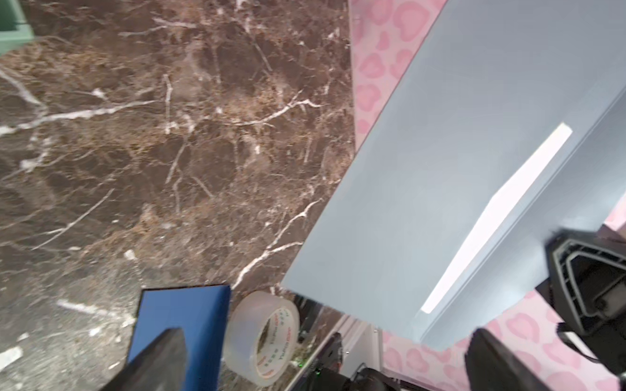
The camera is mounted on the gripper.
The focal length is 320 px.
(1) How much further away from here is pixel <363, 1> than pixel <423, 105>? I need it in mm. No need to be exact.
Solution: 515
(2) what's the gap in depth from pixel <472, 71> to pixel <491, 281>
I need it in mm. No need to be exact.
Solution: 56
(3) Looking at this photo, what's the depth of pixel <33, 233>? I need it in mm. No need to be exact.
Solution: 245
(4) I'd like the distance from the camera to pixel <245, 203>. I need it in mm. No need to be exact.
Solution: 418
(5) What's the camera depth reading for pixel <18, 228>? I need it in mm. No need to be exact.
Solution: 238
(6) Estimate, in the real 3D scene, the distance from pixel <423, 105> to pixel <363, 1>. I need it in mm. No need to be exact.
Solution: 633
